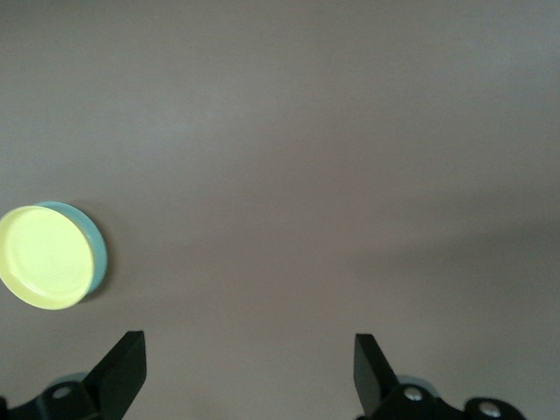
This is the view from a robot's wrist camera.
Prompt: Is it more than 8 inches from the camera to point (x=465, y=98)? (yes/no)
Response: Yes.

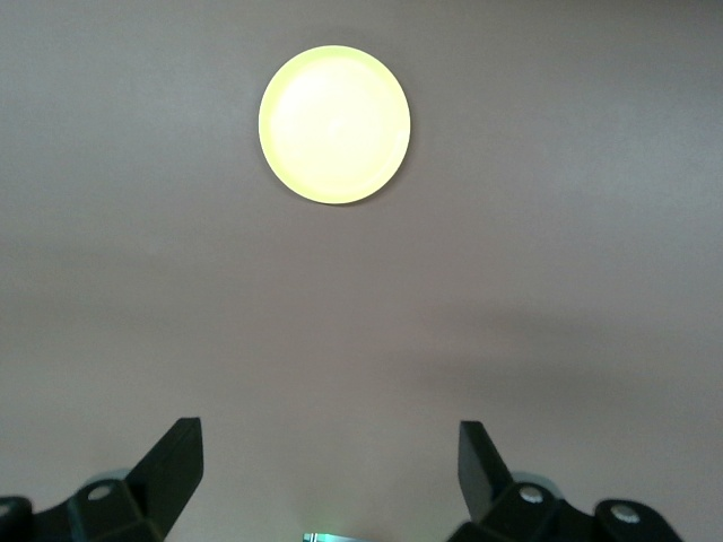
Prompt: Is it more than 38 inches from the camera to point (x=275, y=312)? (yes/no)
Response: No.

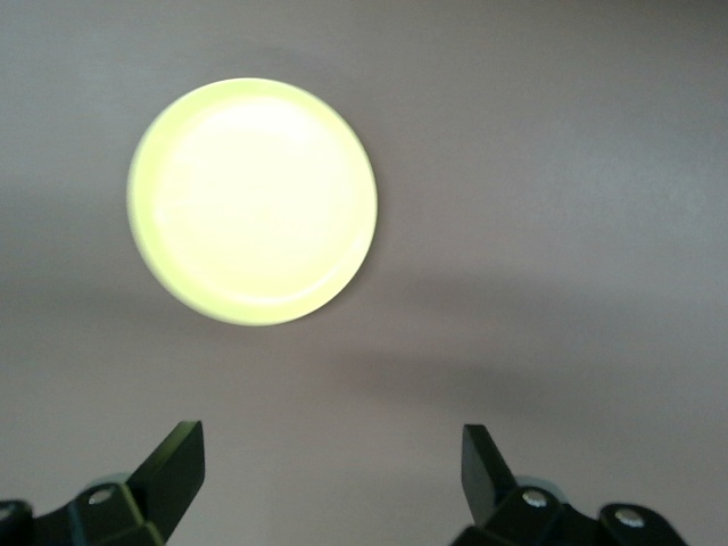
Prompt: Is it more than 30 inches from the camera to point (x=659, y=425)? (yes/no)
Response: No.

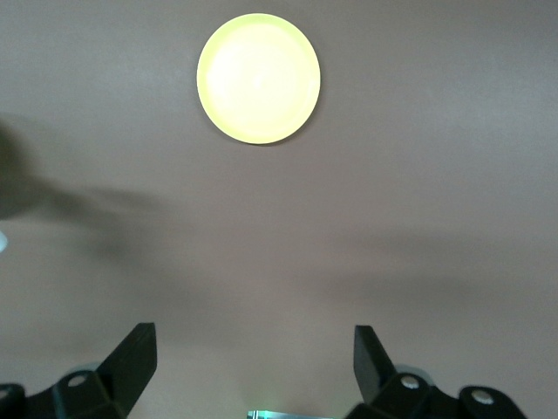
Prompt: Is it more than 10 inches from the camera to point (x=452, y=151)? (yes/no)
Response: Yes.

